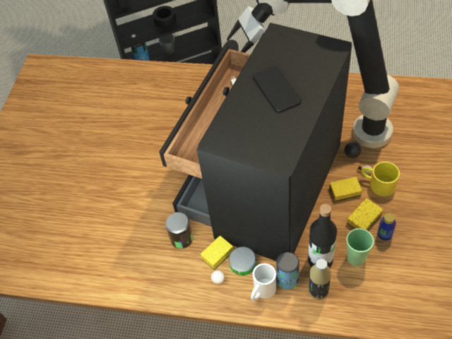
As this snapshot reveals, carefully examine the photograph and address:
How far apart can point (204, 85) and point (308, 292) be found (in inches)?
27.12

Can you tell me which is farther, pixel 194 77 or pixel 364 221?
pixel 194 77

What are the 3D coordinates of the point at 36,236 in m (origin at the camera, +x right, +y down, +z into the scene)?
(-0.619, 0.220, 2.012)

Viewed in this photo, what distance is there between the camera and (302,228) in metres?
1.910

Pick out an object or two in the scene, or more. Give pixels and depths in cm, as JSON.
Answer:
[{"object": "sponge", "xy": [345, 188], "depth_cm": 199.0}, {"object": "cup", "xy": [360, 244], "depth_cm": 186.0}]

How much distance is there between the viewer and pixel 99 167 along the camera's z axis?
2.155 metres

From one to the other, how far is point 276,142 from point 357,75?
877 mm

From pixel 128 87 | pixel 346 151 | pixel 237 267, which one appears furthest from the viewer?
pixel 128 87

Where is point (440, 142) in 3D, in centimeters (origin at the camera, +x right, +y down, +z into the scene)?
(73.2, -9.3, 210.4)

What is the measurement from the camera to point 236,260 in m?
1.866

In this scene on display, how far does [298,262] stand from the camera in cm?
175.3

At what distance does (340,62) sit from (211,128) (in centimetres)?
41.6

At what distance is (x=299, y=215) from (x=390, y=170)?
1.366ft

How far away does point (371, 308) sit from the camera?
1.783 m

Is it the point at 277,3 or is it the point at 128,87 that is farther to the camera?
the point at 128,87

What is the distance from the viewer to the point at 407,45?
3.482 meters

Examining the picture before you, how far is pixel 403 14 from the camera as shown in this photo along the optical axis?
3630 millimetres

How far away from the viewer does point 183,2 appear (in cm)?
384.8
